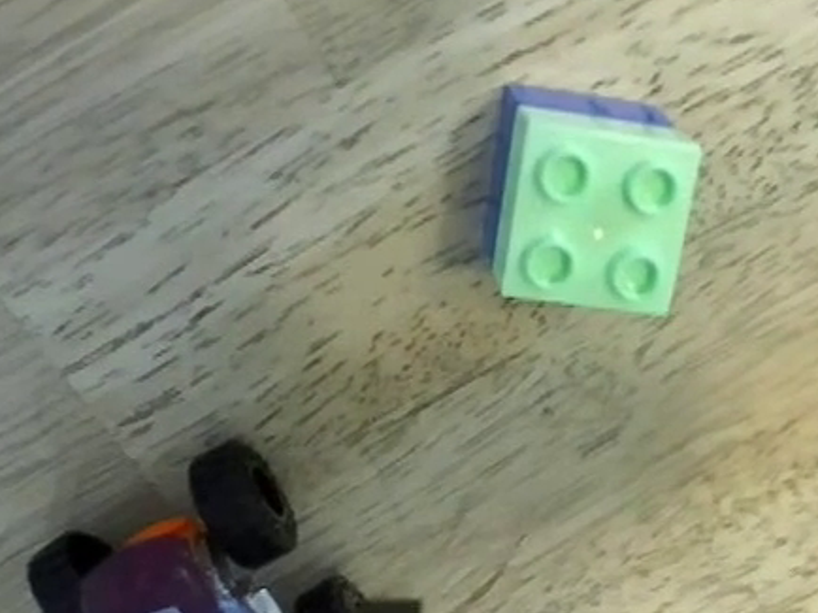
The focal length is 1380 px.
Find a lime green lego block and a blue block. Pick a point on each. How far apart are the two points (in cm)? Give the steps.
Lime green lego block: at (602, 174), depth ≈ 25.3 cm
Blue block: at (519, 95), depth ≈ 26.3 cm
Offset in the image plane ≈ 2.3 cm
Depth offset = 26.3 - 25.3 = 1.0 cm
Straight-line distance = √(offset in the image plane² + depth offset²) = √(2.3² + 1.0²) = 2.5 cm
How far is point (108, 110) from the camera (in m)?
0.263
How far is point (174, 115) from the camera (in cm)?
26.4
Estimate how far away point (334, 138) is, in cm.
27.0
